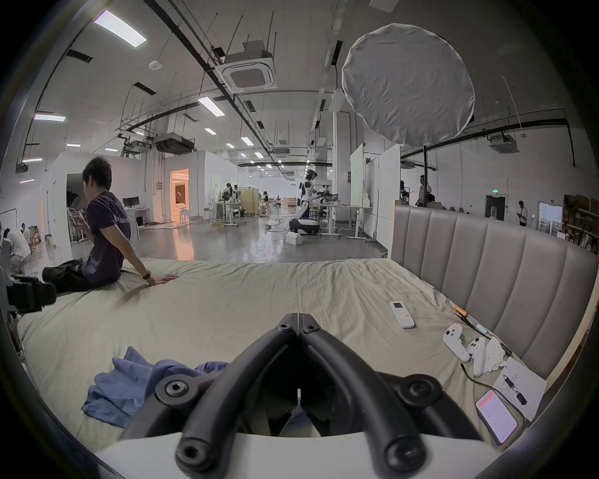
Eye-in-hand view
**Question:** Camera-to-pixel (356, 88) range?
Options: 0.8m | 1.5m | 2.9m | 5.5m
**Answer:** 0.8m

**Question:** How far does the camera sit from pixel (360, 194)?
Options: 3.7m | 2.6m
**Answer:** 3.7m

**Question:** Pixel (396, 264) — depth?
Options: 0.9m | 0.1m | 0.2m | 0.5m
**Answer:** 0.9m

**Question:** Give me the depth of pixel (364, 275).
Options: 1.2m | 0.8m
**Answer:** 0.8m

**Question:** In three-dimensional space, how far apart are pixel (279, 174) and pixel (360, 194)?
Options: 2.1m | 4.2m
**Answer:** 4.2m

**Question:** For the log: distance between pixel (364, 275) and pixel (271, 147)?
Options: 13.2m | 7.7m | 22.7m | 4.4m
**Answer:** 7.7m

